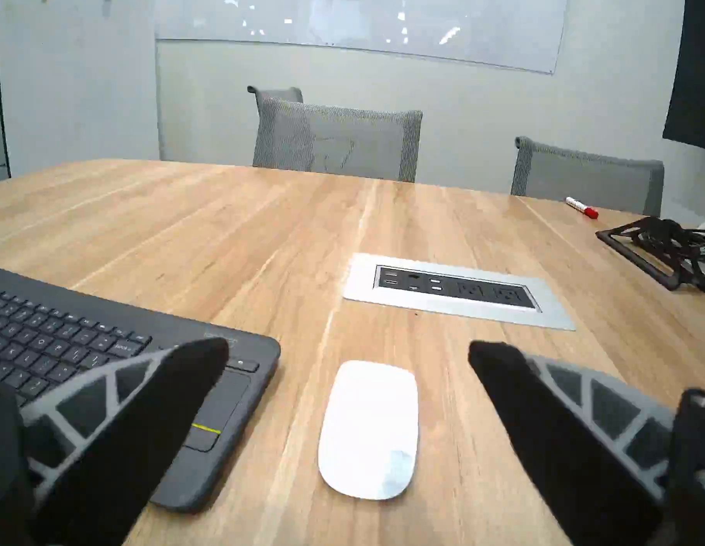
What distance separates the point at (147, 70) from the camera?
Answer:
233 cm.
What distance separates the point at (484, 61) from the camera?
Answer:
225 cm.
What distance separates the point at (253, 53) from the camera?
Answer:
242 cm.
